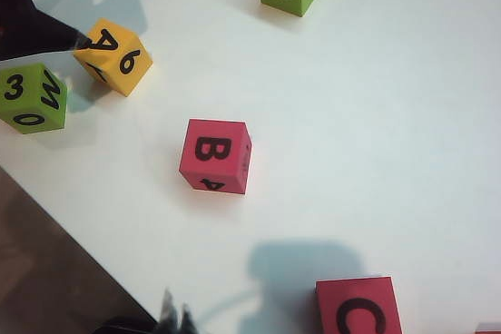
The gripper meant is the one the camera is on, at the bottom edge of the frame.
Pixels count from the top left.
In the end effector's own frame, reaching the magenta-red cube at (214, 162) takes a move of 0.2 cm to the right, 10.0 cm down and 23.2 cm forward.
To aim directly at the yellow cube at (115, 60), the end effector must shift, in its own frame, down.
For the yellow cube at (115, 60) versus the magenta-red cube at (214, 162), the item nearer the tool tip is the magenta-red cube.
